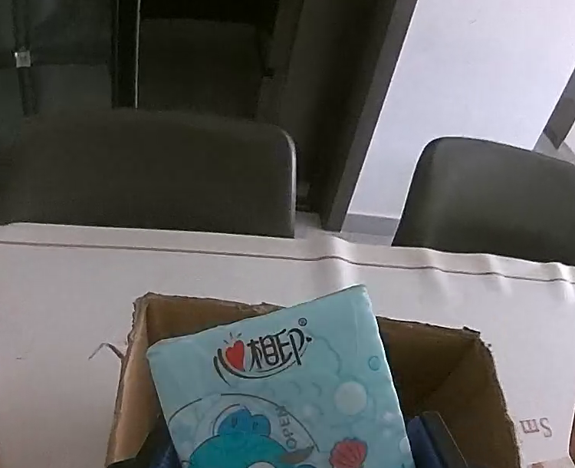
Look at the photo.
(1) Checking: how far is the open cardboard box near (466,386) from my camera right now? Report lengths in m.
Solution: 0.307
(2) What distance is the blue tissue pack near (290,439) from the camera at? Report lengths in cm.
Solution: 9.3
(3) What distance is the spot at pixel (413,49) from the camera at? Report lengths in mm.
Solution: 1224
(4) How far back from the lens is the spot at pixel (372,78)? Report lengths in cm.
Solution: 129.4
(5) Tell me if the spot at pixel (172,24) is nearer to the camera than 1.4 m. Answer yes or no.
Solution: no
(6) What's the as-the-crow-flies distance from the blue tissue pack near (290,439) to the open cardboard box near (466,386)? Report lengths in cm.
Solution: 25.6
